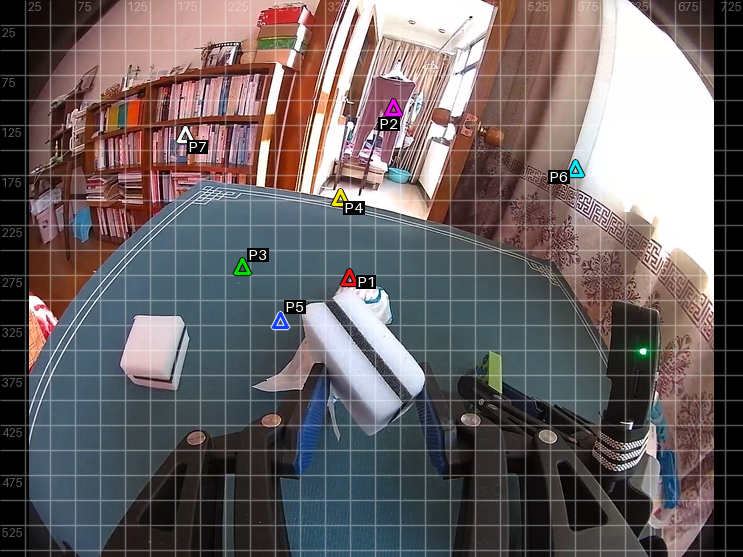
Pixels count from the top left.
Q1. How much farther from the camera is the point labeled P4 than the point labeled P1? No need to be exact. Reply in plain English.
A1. The depth of the point labeled P4 exceeds that of the point labeled P1 by 96 inches.

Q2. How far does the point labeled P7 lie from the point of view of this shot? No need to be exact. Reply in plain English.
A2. The picture puts the point labeled P7 at a depth of 35 inches.

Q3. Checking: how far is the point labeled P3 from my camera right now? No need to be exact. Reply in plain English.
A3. The point labeled P3 has a depth from the camera of 10 inches.

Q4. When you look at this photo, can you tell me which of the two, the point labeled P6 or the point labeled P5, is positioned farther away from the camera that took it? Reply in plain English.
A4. Between the point labeled P6 and the point labeled P5, the more distant from the lens is the point labeled P6.

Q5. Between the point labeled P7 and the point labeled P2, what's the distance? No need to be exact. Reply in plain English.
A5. Measured point to point, the point labeled P7 and the point labeled P2 are 73 inches apart.

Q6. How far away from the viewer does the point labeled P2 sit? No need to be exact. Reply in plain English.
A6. The camera sees the point labeled P2 at a depth of 78 inches.

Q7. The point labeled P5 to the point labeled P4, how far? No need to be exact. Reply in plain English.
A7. Measured in 3D, the distance from the point labeled P5 to the point labeled P4 is 109 inches.

